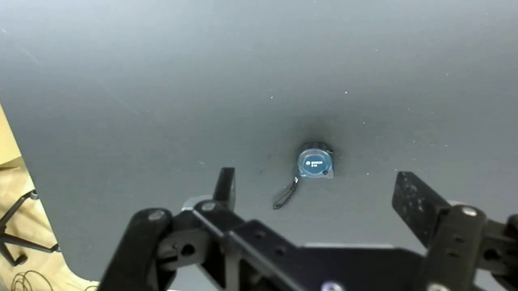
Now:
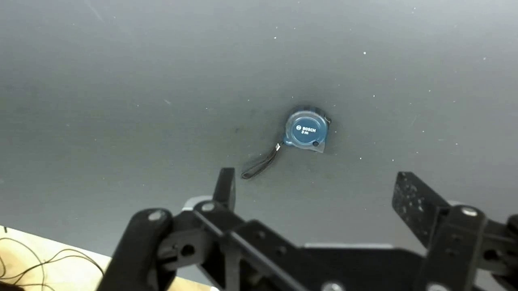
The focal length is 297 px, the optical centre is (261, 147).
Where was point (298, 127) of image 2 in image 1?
[307, 162]
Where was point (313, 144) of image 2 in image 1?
[323, 173]
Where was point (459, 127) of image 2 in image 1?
[444, 131]
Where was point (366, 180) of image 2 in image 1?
[378, 190]
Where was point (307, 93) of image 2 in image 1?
[309, 132]
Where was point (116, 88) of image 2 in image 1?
[160, 161]
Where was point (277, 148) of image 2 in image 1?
[296, 180]
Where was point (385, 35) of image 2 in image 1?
[359, 75]
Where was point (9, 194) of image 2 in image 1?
[96, 256]
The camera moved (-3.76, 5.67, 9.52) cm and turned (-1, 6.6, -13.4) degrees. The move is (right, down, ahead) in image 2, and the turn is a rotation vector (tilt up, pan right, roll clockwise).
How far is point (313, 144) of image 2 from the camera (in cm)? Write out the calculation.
In image 1: (323, 173)
Lens distortion: small
Corrected for the turn = (323, 173) rotated by (1, -6.6, 13.4) degrees = (281, 177)
Parallax in y = 177 - 144 = 33 px
Pixels from centre = 177 - 147 = 30 px
Depth = (focal length · move down - pixels from centre · move ahead) / parallax = (297 · 5.67 - 30 · 9.52) / 33 = (1683.99 - 285.6) / 33 = 1398.39 / 33 = 42.4 cm
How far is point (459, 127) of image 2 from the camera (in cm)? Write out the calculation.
In image 1: (444, 131)
Lens distortion: small
Corrected for the turn = (444, 131) rotated by (1, -6.6, 13.4) degrees = (399, 163)
Parallax in x = 399 - 459 = -60 px
Pixels from centre = 399 - 261 = 138 px
Depth = (focal length · move right - pixels from centre · move ahead) / parallax = (297 · (-3.76) - 138 · 9.52) / (-60) = (-1116.72 - 1313.76) / (-60) = -2430.48 / (-60) = 40.5 cm
